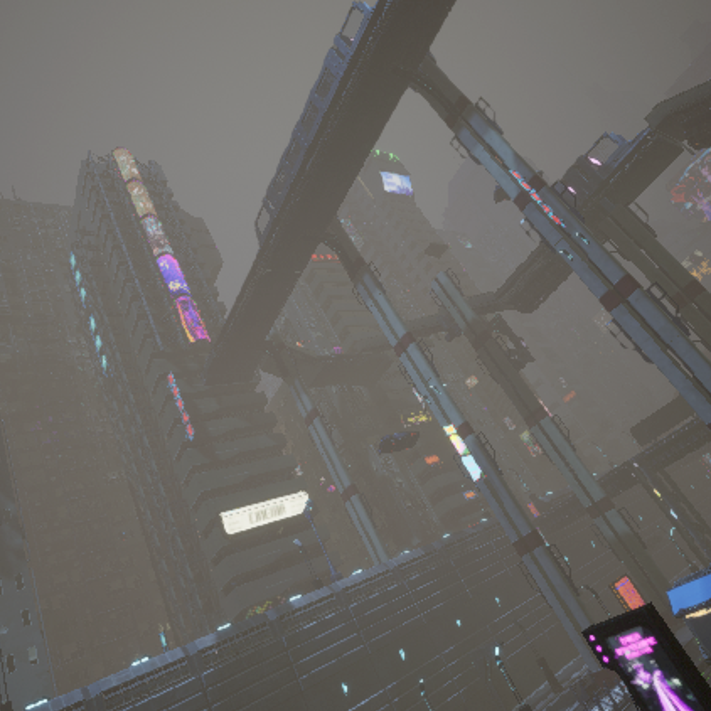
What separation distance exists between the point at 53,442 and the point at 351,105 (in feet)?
208

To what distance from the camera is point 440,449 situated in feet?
238

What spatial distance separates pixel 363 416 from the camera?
7119 centimetres

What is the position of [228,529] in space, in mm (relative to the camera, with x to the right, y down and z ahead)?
(-12468, 17143, 51885)

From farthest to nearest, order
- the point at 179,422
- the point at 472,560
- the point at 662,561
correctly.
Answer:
the point at 662,561, the point at 179,422, the point at 472,560

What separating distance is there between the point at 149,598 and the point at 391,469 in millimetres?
36890

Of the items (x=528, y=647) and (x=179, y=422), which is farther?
(x=179, y=422)

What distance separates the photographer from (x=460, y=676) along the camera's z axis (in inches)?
1626

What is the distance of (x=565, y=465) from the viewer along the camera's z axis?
1825 inches

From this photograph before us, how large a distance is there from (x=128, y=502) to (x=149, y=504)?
1767 centimetres

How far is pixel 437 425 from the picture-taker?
75.4 metres

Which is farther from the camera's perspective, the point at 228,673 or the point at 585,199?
the point at 585,199

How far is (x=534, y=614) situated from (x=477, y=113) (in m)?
42.8

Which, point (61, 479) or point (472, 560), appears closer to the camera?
point (472, 560)

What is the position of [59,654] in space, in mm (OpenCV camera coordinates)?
(-34100, 34551, 60258)

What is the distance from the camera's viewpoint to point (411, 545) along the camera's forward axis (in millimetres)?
62994

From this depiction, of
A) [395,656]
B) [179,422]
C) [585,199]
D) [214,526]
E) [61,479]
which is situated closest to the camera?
[395,656]

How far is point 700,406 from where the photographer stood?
28.8 m

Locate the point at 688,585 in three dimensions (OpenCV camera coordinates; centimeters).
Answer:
(1533, 1065, 2471)

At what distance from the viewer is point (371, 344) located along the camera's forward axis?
66.4m

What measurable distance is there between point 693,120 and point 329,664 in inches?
1833

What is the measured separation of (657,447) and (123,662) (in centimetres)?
6446

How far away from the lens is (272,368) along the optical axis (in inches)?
2562
